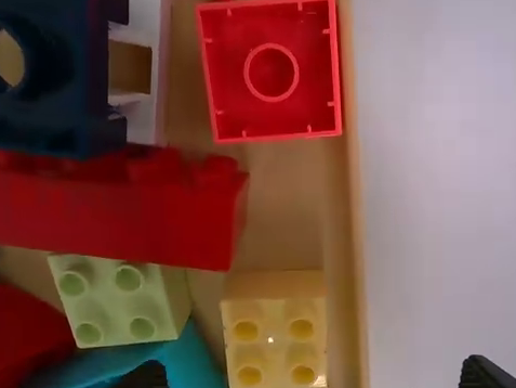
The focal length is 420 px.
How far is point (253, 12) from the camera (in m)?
0.10
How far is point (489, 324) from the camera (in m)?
0.15
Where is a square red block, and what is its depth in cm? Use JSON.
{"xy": [272, 67], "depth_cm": 10.1}
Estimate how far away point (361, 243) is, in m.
0.14
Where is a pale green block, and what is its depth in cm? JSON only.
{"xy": [120, 300], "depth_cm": 12.4}
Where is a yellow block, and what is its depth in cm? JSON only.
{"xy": [274, 338], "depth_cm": 13.0}
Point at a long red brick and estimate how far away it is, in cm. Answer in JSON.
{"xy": [104, 208], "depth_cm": 10.3}
